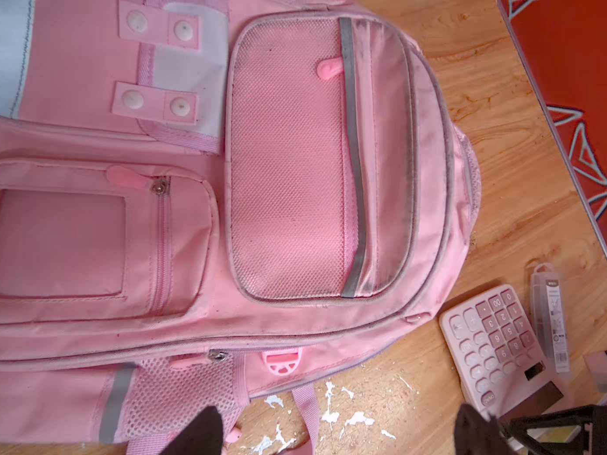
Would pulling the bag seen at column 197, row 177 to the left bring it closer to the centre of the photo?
no
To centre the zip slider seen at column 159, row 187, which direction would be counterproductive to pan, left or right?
right
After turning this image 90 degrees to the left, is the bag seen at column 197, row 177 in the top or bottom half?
bottom
